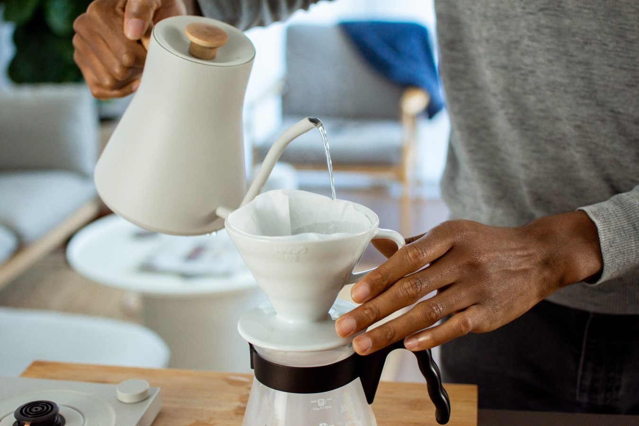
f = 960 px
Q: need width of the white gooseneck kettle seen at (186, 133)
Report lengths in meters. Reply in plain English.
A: I'd estimate 0.183 m.
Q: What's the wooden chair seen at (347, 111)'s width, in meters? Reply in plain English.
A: Around 0.713 m, I'd say.
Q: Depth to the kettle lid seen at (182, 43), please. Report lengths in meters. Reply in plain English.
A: I'd say 0.812 m.
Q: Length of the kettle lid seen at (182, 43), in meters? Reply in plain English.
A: It's 0.088 m long.
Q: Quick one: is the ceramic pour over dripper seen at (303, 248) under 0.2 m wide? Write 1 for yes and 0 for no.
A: 1
